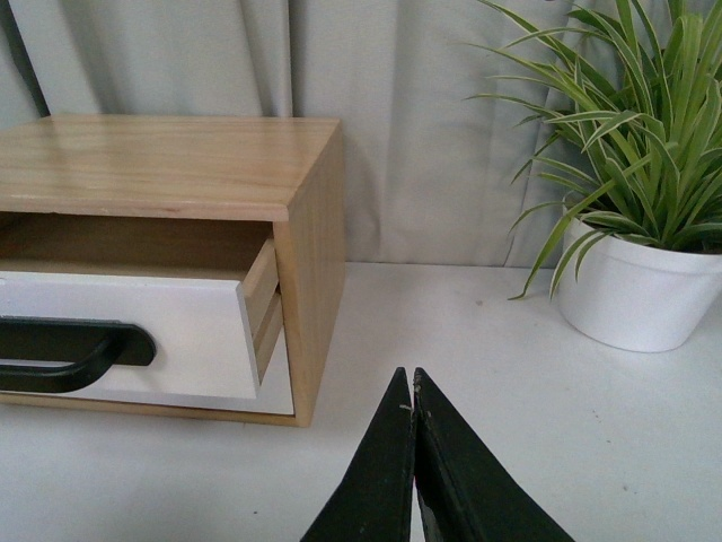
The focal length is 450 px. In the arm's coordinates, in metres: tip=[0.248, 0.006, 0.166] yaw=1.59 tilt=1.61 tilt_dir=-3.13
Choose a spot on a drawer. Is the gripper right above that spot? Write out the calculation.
Drawer: pixel (182, 328)
Going straight down, the gripper lands: below the image
Error right in the image ≈ -0.105 m
Error up in the image ≈ 0.121 m
Image right, in the arm's axes = (cos(yaw), sin(yaw)) = (cos(1.59), sin(1.59)) = (-0.019, 1.000)
Image up, in the arm's axes = (-sin(yaw), cos(yaw)) = (-1.000, -0.019)
Move = error right · image right + error up · image up = -0.105 · (-0.019, 1.000) + 0.121 · (-1.000, -0.019) = (-0.119, -0.107) m
Goal = tip + move = (0.248, 0.006) + (-0.119, -0.107) = (0.129, -0.101) m
Length of the move = √((-0.119)² + (-0.107)²) = 0.160 m
Lined up (within 0.02 m)? 0.160 ≥ 0.02, so no
